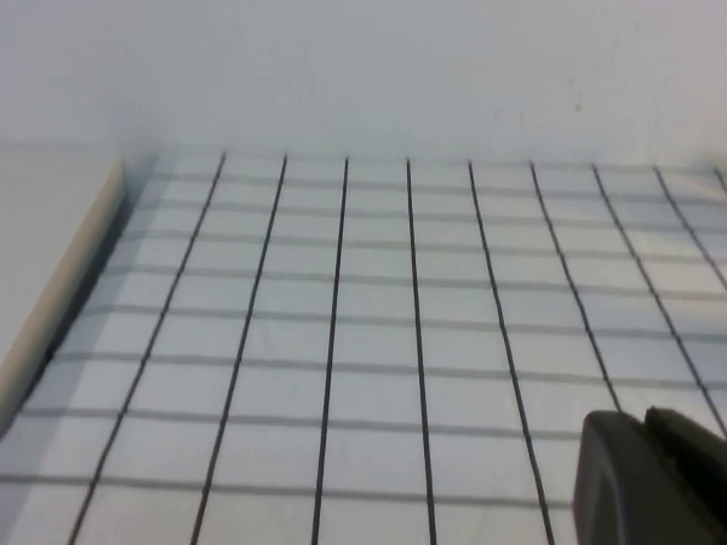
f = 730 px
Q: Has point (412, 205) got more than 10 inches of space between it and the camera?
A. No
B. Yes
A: B. Yes
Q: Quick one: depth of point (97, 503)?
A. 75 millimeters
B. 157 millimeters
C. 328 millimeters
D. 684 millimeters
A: C. 328 millimeters
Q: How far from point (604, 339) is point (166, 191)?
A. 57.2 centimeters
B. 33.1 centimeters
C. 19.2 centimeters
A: B. 33.1 centimeters
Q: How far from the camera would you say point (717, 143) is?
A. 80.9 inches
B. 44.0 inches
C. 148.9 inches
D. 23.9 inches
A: D. 23.9 inches
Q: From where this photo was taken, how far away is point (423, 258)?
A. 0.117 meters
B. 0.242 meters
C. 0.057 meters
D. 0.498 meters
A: D. 0.498 meters
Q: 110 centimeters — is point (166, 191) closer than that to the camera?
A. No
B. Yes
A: B. Yes
